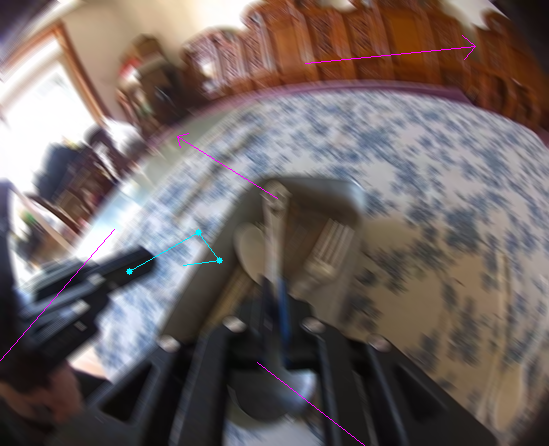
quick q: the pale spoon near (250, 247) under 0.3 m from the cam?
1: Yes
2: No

1: Yes

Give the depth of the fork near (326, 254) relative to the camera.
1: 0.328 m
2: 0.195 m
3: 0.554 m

2: 0.195 m

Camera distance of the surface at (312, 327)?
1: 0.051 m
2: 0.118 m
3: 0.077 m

3: 0.077 m

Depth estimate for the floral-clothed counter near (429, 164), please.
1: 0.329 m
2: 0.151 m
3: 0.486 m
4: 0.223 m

4: 0.223 m

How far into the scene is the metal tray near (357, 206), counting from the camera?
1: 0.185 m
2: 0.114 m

1: 0.185 m

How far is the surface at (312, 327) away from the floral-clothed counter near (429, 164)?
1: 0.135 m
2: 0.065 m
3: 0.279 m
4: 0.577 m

3: 0.279 m

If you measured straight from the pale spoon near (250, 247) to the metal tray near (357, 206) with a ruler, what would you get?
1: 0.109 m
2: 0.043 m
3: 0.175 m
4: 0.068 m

1: 0.109 m

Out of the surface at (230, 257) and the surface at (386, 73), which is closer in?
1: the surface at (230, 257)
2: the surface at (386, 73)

1: the surface at (230, 257)

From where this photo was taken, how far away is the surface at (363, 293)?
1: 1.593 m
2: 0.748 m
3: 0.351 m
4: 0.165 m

4: 0.165 m

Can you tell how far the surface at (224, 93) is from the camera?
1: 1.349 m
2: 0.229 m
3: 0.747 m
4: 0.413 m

1: 1.349 m

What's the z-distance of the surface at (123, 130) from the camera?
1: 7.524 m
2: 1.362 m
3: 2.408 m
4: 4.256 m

2: 1.362 m

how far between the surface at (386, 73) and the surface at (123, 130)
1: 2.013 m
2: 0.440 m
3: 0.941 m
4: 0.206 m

1: 2.013 m

